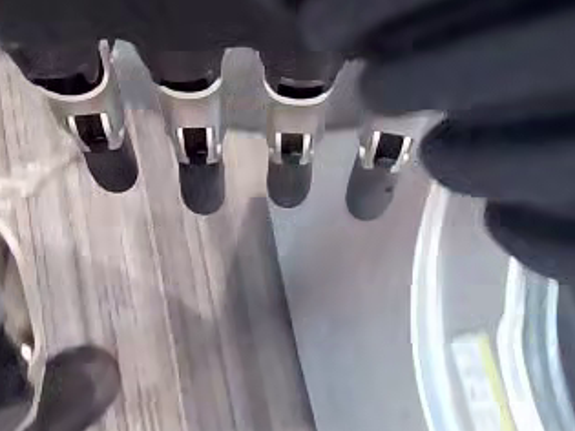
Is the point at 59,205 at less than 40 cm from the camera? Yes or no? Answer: No.
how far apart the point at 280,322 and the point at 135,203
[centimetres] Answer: ~20.3 cm.
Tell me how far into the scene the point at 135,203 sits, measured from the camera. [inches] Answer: ~23.6 in.
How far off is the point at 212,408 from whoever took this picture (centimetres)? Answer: ~55.8 cm.
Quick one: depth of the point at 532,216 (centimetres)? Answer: ~8.7 cm.
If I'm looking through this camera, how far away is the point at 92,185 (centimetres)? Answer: ~59.0 cm.
